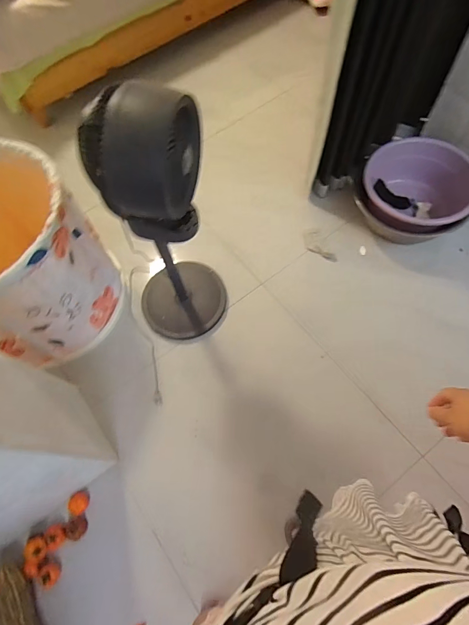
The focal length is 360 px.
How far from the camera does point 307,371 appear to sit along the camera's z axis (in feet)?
4.396

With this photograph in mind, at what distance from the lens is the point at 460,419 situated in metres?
0.450

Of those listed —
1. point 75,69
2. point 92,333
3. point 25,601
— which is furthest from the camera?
point 75,69

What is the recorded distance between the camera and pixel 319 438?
1298mm

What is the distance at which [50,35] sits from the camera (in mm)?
1584

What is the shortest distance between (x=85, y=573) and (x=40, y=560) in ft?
0.451

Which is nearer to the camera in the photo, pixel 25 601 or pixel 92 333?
pixel 25 601

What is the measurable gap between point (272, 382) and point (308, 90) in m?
1.408

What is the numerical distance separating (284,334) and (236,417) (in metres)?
0.353

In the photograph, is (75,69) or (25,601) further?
(75,69)

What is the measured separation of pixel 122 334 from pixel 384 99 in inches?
49.69

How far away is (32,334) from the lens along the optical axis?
1.151 meters

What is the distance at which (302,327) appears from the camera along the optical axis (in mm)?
1368

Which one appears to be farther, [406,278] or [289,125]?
[289,125]

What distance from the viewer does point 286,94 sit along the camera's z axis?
1792mm

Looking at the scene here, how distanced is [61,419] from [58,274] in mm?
426

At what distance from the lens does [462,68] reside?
4.273 feet

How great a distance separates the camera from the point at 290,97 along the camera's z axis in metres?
1.774

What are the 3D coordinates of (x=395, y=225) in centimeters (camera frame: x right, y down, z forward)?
(62.2, -33.6, 140.5)

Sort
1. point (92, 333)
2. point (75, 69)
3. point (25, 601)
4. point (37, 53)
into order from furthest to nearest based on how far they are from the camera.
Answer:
1. point (75, 69)
2. point (37, 53)
3. point (92, 333)
4. point (25, 601)

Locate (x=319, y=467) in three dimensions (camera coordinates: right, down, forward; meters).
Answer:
(0.300, 0.543, 1.277)

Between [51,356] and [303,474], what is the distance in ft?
3.224

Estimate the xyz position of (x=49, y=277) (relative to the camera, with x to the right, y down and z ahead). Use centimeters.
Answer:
(-52.2, -9.8, 102.4)
